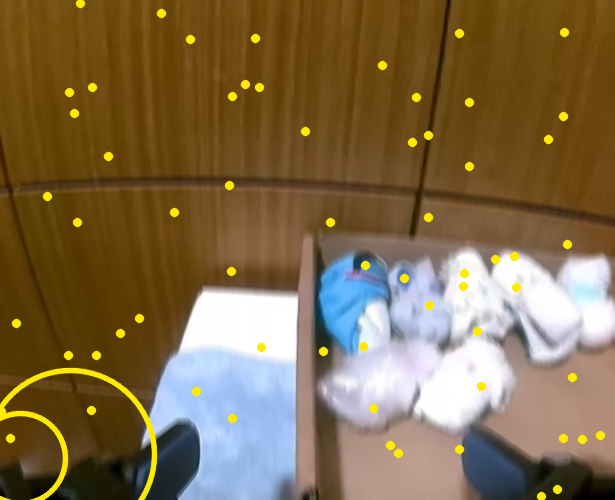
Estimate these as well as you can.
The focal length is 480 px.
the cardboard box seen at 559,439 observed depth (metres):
0.248
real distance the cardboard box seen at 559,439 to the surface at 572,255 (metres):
0.176
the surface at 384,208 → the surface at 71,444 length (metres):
0.494
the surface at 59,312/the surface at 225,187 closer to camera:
surface at 225,187
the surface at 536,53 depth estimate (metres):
0.280
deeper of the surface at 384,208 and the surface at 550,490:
surface at 384,208
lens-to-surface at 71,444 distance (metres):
0.532
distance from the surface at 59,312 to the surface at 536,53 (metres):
0.460
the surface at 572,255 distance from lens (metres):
0.363
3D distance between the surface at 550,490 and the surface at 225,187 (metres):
0.308
